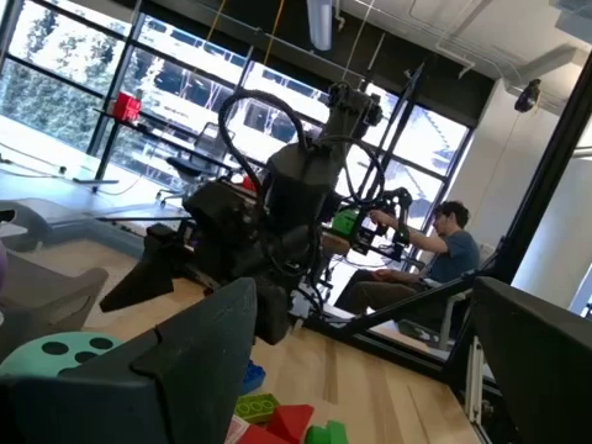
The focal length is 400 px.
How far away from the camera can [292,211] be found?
39.5cm

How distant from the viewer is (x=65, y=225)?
66.7cm

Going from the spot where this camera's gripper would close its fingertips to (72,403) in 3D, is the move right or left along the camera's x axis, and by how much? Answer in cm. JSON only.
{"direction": "left", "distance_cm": 4.4}

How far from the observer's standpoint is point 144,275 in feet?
1.282

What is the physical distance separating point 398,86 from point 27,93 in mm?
4055

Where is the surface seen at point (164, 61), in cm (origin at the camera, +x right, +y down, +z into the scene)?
(-139.0, -172.0, 441.6)

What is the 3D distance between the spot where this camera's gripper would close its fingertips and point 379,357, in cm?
67.3

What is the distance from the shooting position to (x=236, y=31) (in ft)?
14.636

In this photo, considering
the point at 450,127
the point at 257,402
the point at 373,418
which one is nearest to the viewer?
the point at 257,402

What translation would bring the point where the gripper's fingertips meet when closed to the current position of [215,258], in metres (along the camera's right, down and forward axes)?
(-0.095, 0.014, 0.272)

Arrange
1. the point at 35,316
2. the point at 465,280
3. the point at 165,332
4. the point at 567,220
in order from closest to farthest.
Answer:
the point at 165,332
the point at 35,316
the point at 465,280
the point at 567,220

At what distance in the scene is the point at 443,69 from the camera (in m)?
4.394

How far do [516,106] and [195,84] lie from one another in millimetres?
3464

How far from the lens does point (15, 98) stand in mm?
4602

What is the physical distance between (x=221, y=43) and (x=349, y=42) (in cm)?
141.4

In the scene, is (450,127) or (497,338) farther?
(450,127)

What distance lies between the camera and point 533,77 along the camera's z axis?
154.60 inches

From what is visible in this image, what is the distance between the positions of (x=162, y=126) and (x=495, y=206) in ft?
12.100

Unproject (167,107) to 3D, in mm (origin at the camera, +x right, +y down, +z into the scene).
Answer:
(-1366, -1221, 4427)

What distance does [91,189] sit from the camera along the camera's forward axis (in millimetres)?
3851

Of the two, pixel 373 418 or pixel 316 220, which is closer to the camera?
pixel 316 220

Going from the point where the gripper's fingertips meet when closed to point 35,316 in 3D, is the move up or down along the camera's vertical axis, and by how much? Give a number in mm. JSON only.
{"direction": "down", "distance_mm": 59}

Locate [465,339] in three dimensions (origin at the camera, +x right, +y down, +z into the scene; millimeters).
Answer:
(313, 218, 707)

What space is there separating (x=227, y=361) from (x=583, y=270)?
4450 millimetres

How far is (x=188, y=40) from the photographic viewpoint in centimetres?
439.2

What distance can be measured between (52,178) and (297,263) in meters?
4.057

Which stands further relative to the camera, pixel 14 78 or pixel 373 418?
pixel 14 78
